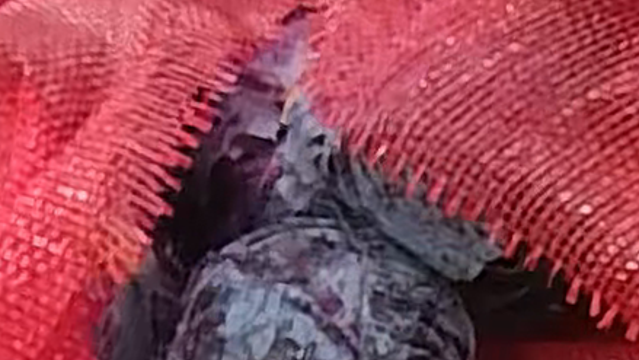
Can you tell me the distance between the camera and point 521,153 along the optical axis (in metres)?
0.390

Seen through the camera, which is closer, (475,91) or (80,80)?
(475,91)

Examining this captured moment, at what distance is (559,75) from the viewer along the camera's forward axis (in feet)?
1.269

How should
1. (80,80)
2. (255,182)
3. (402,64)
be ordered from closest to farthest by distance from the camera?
(402,64), (80,80), (255,182)

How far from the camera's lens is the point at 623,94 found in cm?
37.4

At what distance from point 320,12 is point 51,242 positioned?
0.175 meters

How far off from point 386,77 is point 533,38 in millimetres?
61

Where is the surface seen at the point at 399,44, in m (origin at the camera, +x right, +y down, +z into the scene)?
(0.031, -0.052, 0.428)

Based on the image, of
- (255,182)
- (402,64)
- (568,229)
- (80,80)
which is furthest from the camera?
(255,182)

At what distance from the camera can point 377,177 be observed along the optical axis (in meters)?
0.422

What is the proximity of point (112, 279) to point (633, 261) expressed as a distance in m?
0.184

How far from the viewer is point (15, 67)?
46.8 centimetres

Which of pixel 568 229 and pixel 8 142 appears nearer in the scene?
pixel 568 229

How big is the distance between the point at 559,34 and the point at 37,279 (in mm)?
201

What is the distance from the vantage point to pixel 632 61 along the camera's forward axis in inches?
14.72

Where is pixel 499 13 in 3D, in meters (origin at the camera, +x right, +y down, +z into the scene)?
(0.066, -0.061, 0.402)

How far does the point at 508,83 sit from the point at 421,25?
0.151ft

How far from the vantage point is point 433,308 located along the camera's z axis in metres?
0.434

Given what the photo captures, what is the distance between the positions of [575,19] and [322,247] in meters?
0.134

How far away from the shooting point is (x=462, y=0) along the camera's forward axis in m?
0.412

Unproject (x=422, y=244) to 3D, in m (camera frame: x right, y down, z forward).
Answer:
(0.041, 0.025, 0.436)

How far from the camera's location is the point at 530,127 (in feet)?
1.280
